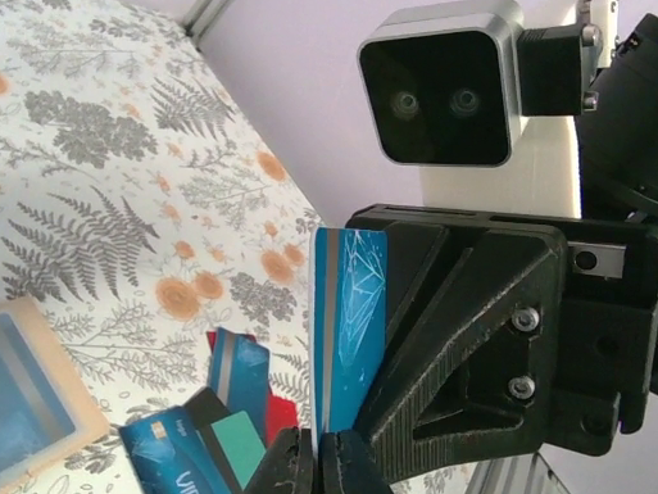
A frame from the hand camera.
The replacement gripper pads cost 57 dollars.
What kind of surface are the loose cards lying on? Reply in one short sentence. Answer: They are lying on a pale cloth or covering printed with ferns, leafy sprigs and orange flowers.
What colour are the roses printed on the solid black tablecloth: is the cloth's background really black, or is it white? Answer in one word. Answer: White
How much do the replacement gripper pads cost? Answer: 57 dollars
point (14, 345) further than 20 cm from cam Answer: Yes
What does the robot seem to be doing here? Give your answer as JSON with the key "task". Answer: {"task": "picking up and sorting cards"}
need distance point (14, 345) to the spot at (39, 344) Answer: 1.7 cm
For this image, determine the depth of the spot at (39, 344). Answer: 34.0 cm
